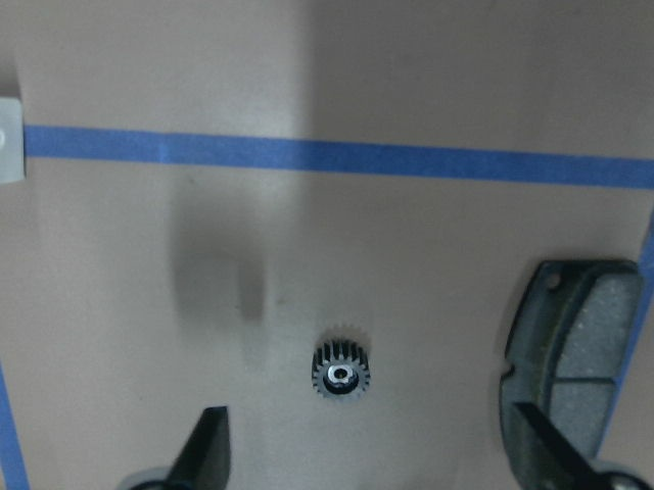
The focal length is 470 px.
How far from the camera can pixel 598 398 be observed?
0.589ft

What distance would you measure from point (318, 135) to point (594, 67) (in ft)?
0.290

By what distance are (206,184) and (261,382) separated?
81mm

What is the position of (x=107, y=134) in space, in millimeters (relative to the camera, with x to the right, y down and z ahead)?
(-71, -36, 152)

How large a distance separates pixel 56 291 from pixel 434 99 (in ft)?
0.483

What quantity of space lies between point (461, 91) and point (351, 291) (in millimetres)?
77

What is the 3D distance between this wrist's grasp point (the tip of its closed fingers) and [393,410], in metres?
0.037

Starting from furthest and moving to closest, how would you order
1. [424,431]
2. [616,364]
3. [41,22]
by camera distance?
[424,431]
[616,364]
[41,22]

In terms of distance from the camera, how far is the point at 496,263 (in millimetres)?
170

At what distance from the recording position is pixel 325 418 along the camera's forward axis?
0.634ft

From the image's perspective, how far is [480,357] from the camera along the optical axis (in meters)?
0.185

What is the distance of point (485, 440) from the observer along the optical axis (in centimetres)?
19.9

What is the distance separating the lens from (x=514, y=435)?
0.143 m

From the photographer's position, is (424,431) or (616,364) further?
(424,431)

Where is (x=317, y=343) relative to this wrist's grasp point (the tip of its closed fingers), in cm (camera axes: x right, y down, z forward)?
(-1.7, -2.1, 2.0)

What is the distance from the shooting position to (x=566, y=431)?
0.186m

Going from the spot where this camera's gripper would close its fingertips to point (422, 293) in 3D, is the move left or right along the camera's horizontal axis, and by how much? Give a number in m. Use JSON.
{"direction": "right", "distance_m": 0.022}

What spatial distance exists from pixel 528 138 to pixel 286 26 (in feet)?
0.277

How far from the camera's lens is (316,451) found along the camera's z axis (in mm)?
199

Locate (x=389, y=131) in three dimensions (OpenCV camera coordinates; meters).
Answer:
(0.019, -0.037, 0.153)

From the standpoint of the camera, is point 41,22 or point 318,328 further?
point 318,328

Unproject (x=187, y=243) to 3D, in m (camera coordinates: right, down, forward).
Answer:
(-0.050, -0.001, 0.165)

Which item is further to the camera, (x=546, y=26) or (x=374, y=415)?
(x=374, y=415)

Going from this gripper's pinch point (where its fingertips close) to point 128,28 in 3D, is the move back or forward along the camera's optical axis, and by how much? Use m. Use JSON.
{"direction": "back", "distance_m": 0.020}

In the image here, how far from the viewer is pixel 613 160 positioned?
0.158m

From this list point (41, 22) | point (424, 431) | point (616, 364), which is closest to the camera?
point (41, 22)

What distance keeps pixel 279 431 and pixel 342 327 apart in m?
0.055
